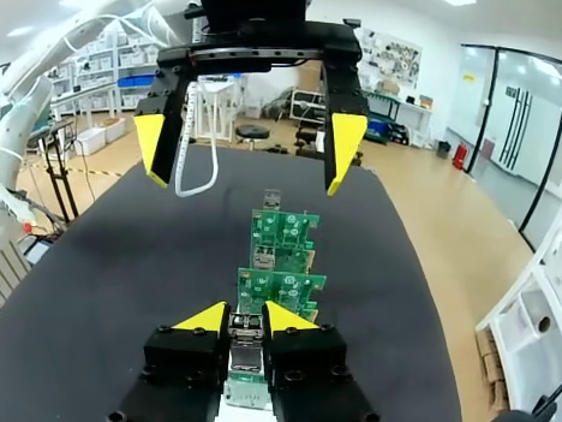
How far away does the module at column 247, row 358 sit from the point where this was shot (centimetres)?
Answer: 11.7 cm.
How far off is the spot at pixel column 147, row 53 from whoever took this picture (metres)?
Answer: 3.327 m.
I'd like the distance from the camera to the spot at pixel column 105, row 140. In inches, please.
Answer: 100.6 in.
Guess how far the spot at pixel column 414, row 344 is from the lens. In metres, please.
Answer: 0.288 m.
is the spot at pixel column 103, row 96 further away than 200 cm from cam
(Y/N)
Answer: Y.
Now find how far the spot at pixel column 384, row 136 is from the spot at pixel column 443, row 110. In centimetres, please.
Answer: 163.2 cm.
